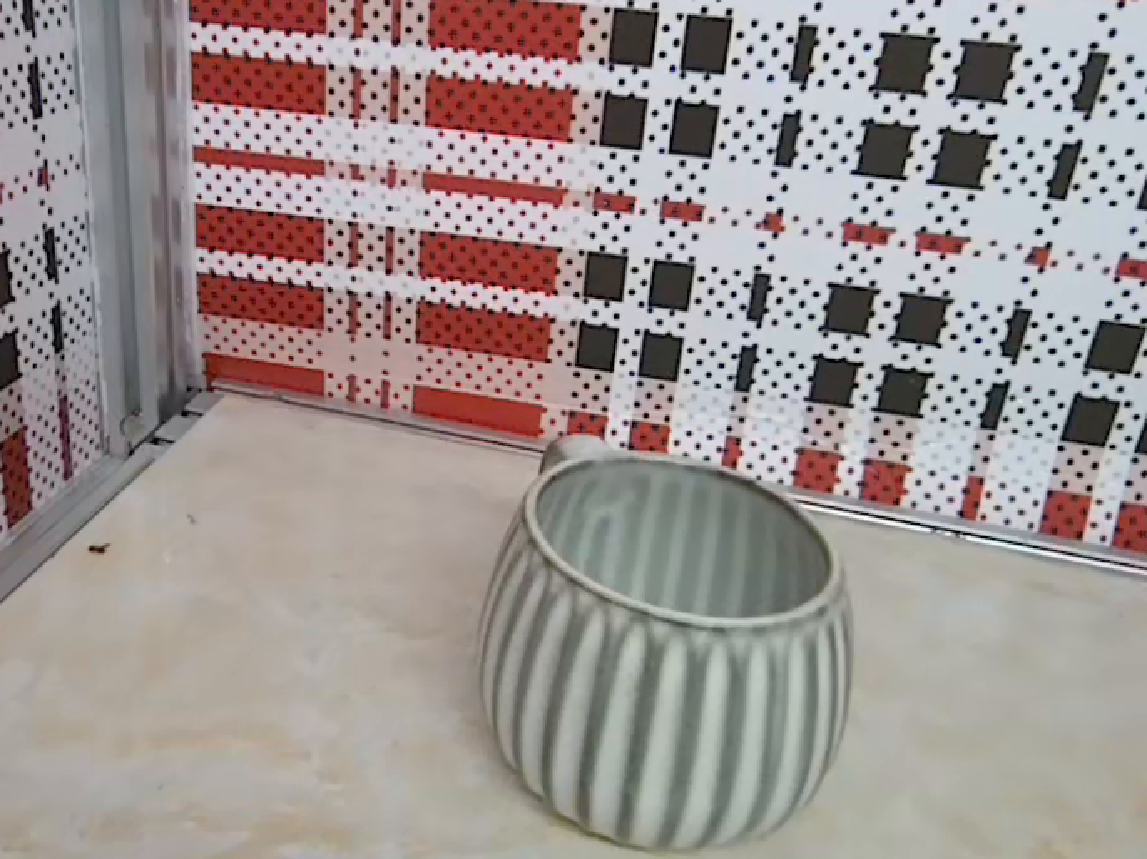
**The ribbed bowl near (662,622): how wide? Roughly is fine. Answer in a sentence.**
The ribbed bowl near (662,622) is roughly 95 mm across.

